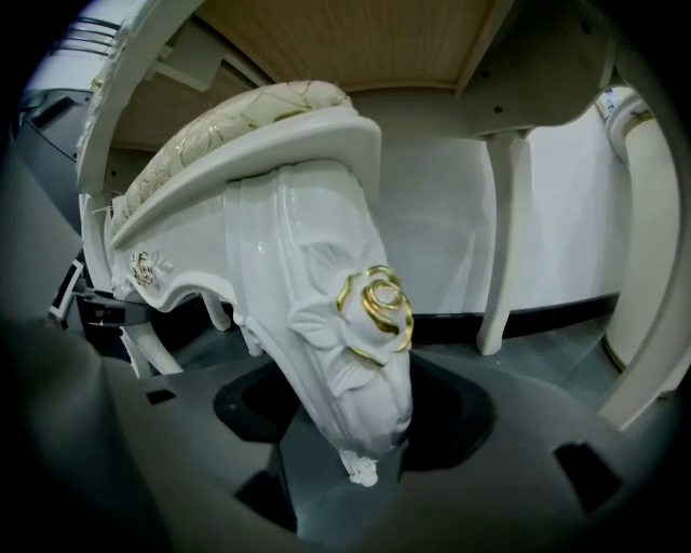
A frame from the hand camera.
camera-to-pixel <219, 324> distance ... 53 cm.
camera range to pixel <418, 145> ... 30 cm.
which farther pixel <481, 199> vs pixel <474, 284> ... Pixel <474, 284>.
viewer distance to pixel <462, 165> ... 30 cm.
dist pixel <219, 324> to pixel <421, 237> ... 76 cm.
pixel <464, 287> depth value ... 38 cm.
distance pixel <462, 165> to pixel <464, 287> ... 31 cm.
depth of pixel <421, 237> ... 37 cm.
